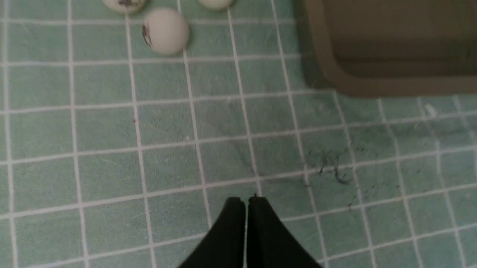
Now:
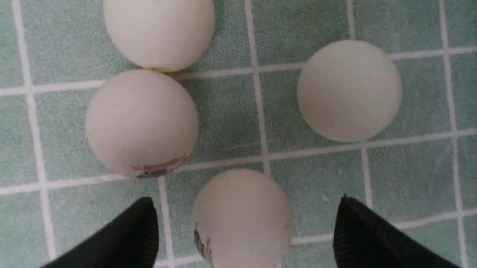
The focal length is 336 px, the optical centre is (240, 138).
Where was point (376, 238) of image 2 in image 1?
on the gripper
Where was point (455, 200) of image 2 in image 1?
[278, 44]
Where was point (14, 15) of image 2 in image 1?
out of view
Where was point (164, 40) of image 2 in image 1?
out of view
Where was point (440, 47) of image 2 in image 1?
out of view
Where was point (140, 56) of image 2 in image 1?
out of view
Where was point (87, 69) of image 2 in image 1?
out of view
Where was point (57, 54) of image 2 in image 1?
out of view
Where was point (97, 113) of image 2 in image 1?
out of view
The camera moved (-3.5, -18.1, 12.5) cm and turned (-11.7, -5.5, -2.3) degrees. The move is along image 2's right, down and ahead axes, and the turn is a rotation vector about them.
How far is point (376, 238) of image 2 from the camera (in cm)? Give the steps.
In image 1: it moves with the camera, so can't triangulate
Estimated depth ≈ 8.8 cm
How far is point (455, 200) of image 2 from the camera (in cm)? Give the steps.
In image 1: (278, 44)
Lens distortion: small
Corrected for the turn = (278, 44) rotated by (11.7, 5.5, 2.3) degrees = (322, -36)
Shift in y = -36 − 200 = -236 px
Pixels from centre = -36 − 138 = -174 px
Depth = (focal length × move down − pixels from centre × move ahead) ÷ shift = (336 × (-18.1) − (-174) × 12.5) ÷ (-236) = (-6081.6 − (-2175)) ÷ (-236) = -3906.6 ÷ (-236) = 16.6 cm
